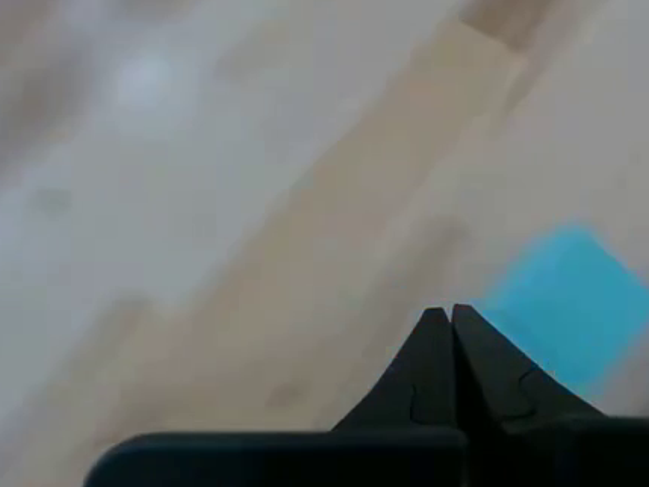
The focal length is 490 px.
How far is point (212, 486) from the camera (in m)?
0.036
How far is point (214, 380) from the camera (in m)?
0.156
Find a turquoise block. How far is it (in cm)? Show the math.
Location: (569, 304)
Endpoints: (520, 257), (622, 356)
Size in the image = √((622 − 520)² + (356 − 257)²) = 142 px
Physical size ≈ 4.1 cm
Depth = focal length × physical size ÷ size in the image = 490 × 4.1 ÷ 142 = 14.1 cm
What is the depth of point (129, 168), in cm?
18.3
